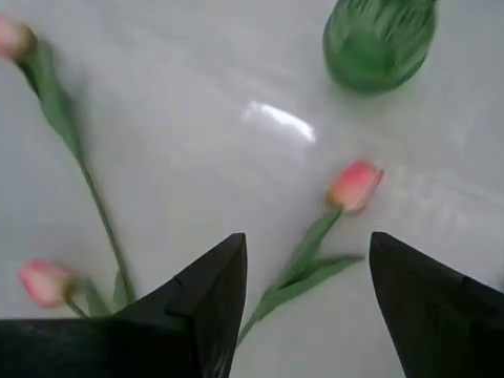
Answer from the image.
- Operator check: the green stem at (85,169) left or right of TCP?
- Left.
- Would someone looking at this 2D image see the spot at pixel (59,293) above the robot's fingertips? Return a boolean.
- False.
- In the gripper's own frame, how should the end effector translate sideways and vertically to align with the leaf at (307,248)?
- Right 1 cm, down 9 cm.
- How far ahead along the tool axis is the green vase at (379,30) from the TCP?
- About 12 cm.
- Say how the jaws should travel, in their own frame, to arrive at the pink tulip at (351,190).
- Right 5 cm, down 3 cm, forward 15 cm.
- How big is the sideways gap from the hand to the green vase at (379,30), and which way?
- Right 5 cm.
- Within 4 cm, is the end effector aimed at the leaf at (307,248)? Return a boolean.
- False
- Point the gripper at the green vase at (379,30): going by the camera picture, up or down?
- Up.
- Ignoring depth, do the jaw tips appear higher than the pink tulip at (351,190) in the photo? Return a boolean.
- False.
